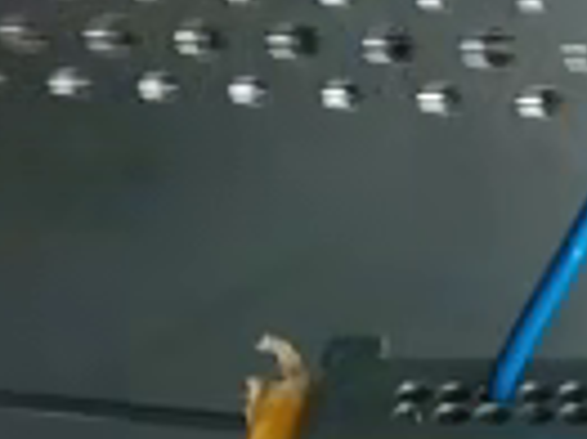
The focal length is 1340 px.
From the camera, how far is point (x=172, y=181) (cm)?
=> It's about 28.4 cm away.
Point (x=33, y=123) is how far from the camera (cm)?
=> Somewhere near 29.4 cm.
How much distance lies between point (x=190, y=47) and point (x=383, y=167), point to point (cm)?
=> It comes to 4.6 cm.
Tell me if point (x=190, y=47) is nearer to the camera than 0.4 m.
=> Yes.
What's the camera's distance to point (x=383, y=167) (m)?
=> 0.265 m from the camera.
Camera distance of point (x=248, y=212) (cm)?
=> Depth: 27.8 cm.
